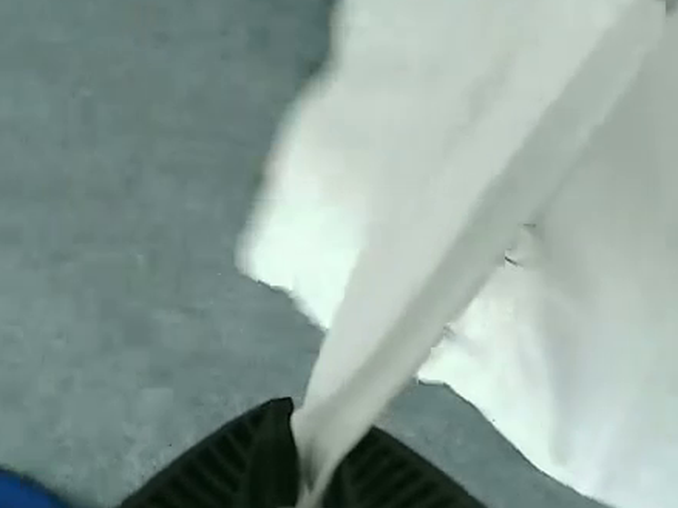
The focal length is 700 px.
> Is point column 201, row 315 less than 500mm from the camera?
yes
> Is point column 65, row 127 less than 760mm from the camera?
yes
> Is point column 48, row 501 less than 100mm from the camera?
no
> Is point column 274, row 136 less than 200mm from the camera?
no
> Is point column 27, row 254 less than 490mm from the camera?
yes
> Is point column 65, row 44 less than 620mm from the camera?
yes
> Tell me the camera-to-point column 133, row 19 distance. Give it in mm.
about 297mm
